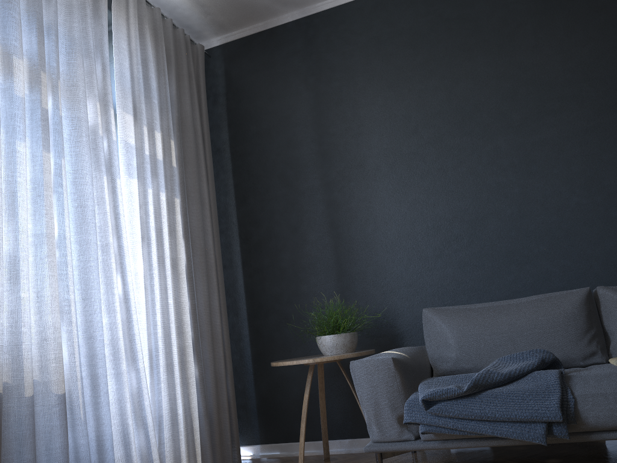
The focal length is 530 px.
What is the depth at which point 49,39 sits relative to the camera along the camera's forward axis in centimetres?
232

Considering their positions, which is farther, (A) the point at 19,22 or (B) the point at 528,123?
(B) the point at 528,123

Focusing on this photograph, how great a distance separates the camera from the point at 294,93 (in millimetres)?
3736

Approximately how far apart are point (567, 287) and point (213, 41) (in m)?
2.97

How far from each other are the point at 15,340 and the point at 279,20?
287cm

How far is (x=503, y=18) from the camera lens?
130 inches

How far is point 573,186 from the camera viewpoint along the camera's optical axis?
3047 millimetres

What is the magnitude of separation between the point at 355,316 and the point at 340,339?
0.26m

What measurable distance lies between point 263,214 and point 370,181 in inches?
30.9

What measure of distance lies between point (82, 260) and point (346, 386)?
1809mm

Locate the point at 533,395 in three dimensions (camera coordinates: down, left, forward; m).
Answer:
(0.62, -0.90, 2.13)

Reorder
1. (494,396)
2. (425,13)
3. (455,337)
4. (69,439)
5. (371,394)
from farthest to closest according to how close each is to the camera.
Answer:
(425,13) → (455,337) → (371,394) → (494,396) → (69,439)

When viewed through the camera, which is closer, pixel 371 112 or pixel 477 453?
pixel 477 453

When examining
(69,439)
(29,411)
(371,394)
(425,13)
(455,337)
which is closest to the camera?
(29,411)

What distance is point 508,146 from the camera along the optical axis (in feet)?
10.5

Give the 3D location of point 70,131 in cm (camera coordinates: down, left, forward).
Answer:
(-48, 105, 236)

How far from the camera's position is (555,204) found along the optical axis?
3066mm

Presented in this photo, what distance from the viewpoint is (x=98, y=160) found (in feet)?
7.98

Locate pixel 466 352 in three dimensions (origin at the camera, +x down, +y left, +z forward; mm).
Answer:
(577, -813, 2747)

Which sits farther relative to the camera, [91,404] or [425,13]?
[425,13]

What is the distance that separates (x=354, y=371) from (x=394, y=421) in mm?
275

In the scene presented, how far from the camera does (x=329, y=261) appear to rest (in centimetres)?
349

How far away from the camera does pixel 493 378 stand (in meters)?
2.26
